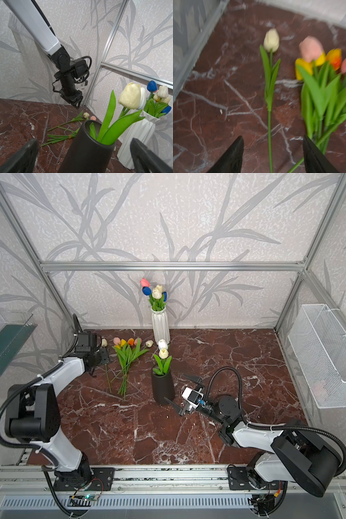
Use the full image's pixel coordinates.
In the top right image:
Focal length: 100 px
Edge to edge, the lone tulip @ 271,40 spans 3 cm.
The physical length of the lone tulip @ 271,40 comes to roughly 5 cm.
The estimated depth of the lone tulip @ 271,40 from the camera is 21 cm.
